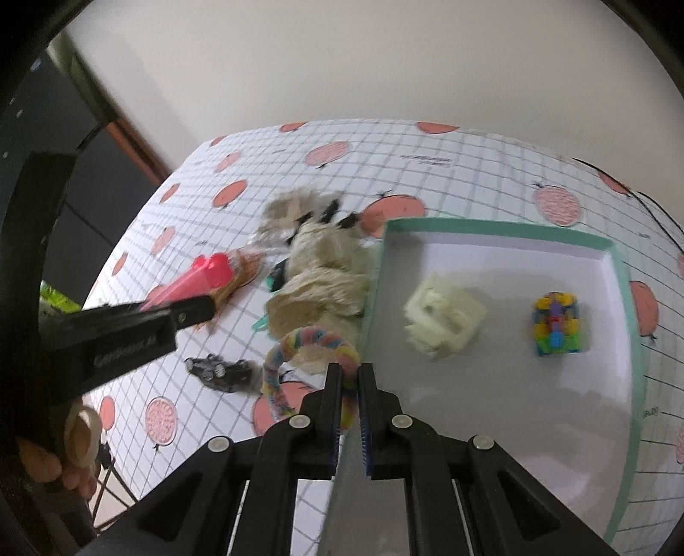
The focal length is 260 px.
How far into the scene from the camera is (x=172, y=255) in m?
0.35

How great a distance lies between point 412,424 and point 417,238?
7.10 inches

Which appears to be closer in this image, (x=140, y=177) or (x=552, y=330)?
(x=552, y=330)

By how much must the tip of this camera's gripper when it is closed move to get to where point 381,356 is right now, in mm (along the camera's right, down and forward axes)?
(26, 8, 59)

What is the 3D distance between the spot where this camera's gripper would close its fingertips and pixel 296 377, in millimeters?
88

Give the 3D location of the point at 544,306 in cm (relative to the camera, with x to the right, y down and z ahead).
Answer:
(13.9, 0.7, 14.3)

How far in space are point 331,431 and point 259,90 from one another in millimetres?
614

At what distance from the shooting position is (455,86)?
26.3cm

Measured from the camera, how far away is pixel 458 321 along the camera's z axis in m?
0.17

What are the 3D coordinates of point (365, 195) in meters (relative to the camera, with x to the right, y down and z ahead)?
(0.024, -0.114, 0.282)

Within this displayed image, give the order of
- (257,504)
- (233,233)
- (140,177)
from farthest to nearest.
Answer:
(140,177), (233,233), (257,504)

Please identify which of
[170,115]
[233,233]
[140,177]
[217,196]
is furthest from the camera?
[140,177]

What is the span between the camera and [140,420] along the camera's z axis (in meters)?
0.23

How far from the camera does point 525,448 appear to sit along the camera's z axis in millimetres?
125

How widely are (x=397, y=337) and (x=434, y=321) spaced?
0.107 feet

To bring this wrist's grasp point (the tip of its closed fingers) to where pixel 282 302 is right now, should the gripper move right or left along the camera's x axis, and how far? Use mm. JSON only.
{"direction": "left", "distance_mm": 46}

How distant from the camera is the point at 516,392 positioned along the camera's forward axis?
147 millimetres

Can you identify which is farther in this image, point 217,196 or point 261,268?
point 217,196

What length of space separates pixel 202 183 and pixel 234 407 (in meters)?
0.44

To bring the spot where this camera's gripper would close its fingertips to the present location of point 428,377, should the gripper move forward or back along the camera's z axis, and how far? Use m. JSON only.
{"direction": "forward", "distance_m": 0.043}

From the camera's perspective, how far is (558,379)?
0.14 metres

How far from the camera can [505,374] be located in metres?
0.16

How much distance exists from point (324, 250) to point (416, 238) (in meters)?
0.08

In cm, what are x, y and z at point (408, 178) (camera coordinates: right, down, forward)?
(7.5, -13.8, 27.9)

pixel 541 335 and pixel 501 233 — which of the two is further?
pixel 501 233

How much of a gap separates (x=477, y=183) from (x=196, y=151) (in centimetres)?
70.2

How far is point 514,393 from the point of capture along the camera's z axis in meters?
0.15
